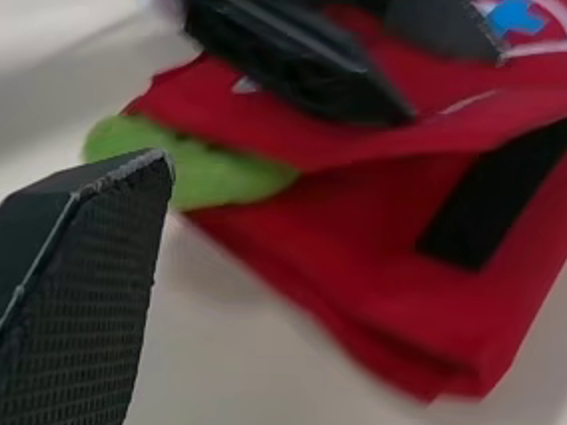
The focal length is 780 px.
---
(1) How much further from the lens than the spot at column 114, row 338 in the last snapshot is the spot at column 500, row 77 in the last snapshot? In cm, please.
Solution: About 17.7 cm.
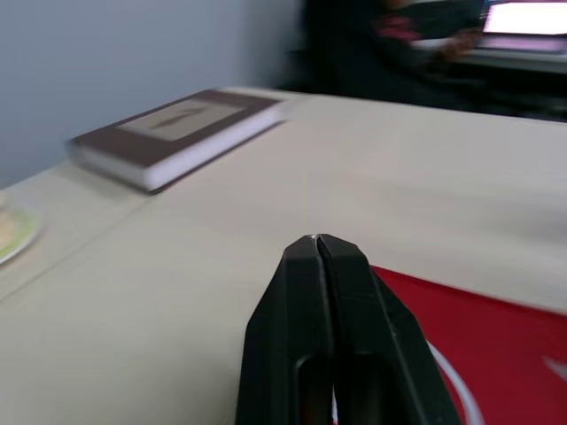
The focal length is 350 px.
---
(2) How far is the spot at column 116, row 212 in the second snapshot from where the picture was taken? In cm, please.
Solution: About 37.9 cm.
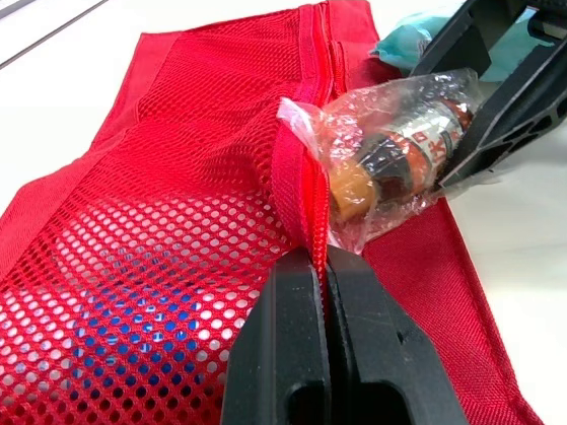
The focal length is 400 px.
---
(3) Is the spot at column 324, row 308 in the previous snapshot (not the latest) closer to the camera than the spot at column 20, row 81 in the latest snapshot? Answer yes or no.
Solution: Yes.
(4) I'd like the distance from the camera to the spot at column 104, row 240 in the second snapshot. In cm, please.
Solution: About 33.8 cm.
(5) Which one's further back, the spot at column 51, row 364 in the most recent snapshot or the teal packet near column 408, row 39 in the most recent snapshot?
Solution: The teal packet near column 408, row 39 in the most recent snapshot.
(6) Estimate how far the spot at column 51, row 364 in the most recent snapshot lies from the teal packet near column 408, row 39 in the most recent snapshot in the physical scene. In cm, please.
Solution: About 18.7 cm.
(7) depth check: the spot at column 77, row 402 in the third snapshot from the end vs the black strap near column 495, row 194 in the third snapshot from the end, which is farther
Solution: The black strap near column 495, row 194 in the third snapshot from the end.
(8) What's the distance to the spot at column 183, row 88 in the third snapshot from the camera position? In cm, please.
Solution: About 21.7 cm.
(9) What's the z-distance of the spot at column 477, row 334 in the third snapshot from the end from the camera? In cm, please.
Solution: About 23.4 cm.
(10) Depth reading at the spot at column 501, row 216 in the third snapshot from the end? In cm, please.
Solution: About 26.3 cm.
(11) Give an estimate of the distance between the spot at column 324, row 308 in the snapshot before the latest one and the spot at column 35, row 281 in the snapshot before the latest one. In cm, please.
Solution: About 32.4 cm.
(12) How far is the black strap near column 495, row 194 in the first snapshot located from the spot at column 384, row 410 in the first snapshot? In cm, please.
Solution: About 8.2 cm.
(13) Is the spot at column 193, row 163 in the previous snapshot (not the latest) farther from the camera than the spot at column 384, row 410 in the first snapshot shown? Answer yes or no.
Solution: Yes.
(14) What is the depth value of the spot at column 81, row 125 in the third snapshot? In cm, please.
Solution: About 24.1 cm.
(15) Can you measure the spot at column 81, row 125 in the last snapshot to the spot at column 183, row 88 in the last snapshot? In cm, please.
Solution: About 7.4 cm.
